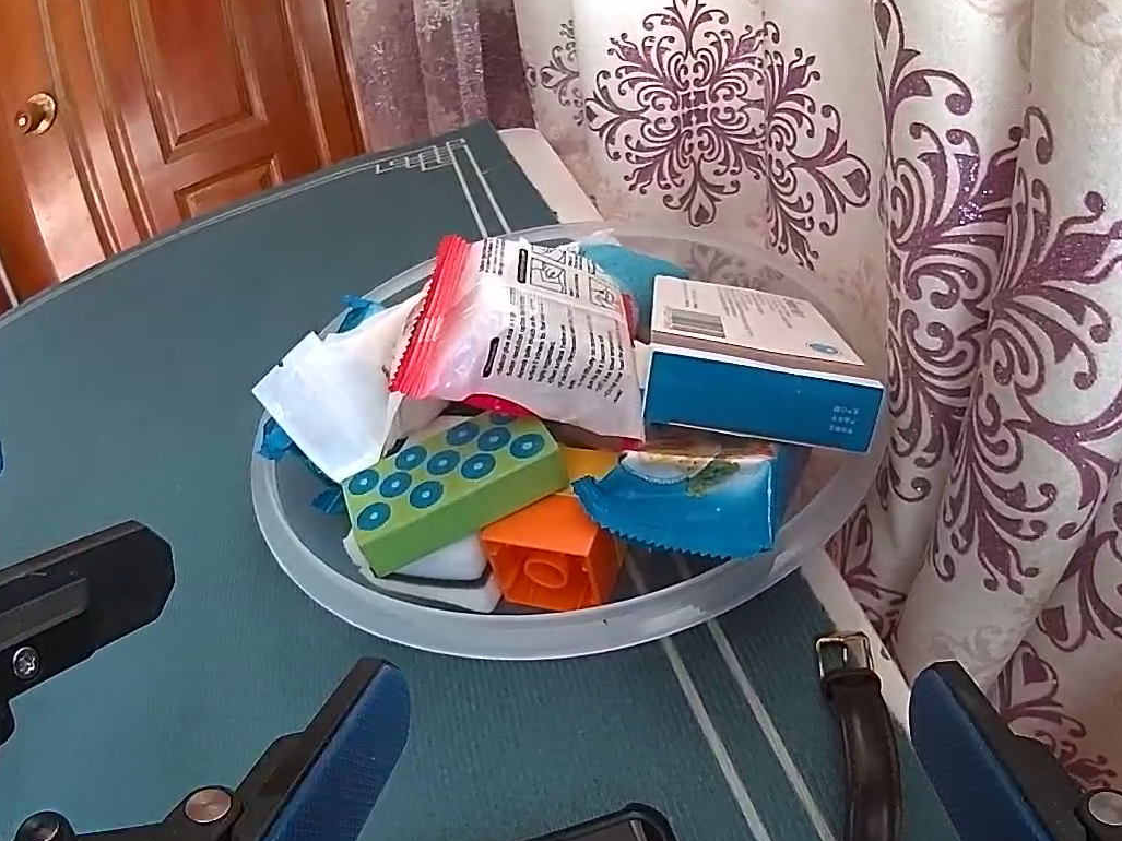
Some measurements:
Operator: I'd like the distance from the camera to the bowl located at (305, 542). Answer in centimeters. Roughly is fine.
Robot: 18 centimeters
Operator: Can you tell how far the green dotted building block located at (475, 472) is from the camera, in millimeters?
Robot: 173 millimeters
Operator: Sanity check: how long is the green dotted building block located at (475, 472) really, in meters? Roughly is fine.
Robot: 0.06 meters
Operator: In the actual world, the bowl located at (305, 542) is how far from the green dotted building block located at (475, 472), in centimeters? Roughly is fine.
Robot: 6 centimeters
